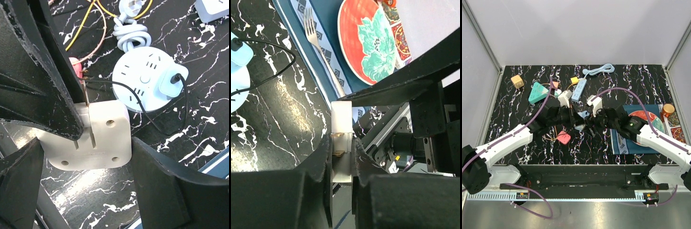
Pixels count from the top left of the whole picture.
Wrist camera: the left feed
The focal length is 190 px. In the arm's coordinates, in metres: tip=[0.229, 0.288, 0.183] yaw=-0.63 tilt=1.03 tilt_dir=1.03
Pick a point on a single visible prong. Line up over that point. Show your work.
Single visible prong: pixel (86, 97)
Going straight down, the gripper lands at: (87, 140)
Gap right in the image ≈ 0.004 m
Gap up in the image ≈ 0.027 m
Image right, in the arm's axes = (cos(yaw), sin(yaw)) = (cos(-0.63), sin(-0.63)) = (0.808, -0.589)
Image up, in the arm's axes = (-sin(yaw), cos(yaw)) = (0.589, 0.808)
Move = gap right * image right + gap up * image up = 0.004 * (0.808, -0.589) + 0.027 * (0.589, 0.808) = (0.019, 0.019) m
Goal = tip + move = (0.229, 0.288) + (0.019, 0.019) = (0.248, 0.307) m
Distance to move = sqrt(0.019^2 + 0.019^2) = 0.027 m
Lined up to begin with (within 0.02 m)? 0.027 >= 0.02, so no
